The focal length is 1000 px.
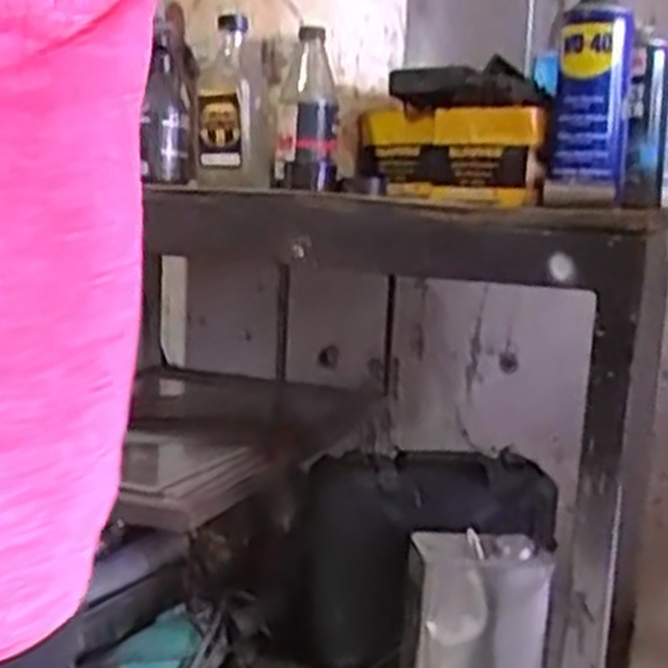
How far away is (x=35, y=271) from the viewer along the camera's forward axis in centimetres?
17.6

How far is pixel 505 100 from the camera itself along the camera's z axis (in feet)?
3.187

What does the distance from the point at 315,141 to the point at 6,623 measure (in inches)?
34.85

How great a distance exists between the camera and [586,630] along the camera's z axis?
931mm

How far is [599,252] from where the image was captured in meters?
0.857

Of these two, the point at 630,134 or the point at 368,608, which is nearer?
the point at 630,134

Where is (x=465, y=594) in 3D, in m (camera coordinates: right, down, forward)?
(0.152, 0.299, 1.134)

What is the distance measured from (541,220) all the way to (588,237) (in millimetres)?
53

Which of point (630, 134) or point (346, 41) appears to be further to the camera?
point (346, 41)

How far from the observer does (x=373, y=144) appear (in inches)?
43.44

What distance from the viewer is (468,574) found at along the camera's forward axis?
113.5 centimetres

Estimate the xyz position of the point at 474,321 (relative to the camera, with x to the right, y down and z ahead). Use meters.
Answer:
(0.265, -0.023, 1.872)

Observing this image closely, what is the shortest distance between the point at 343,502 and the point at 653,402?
25.20 inches

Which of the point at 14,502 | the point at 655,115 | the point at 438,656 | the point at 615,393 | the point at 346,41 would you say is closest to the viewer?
the point at 14,502

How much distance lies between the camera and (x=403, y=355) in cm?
187.2

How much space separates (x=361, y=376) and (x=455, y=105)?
3.279 feet

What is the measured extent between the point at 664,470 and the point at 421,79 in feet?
3.459

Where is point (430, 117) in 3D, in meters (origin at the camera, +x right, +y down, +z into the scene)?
(0.102, -0.226, 1.052)

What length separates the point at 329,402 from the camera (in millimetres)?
1996

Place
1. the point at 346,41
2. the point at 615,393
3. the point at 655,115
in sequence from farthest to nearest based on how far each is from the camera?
the point at 346,41, the point at 655,115, the point at 615,393

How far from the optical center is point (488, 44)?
1.331 metres

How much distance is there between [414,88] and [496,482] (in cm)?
58.4

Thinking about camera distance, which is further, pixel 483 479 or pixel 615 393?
pixel 483 479
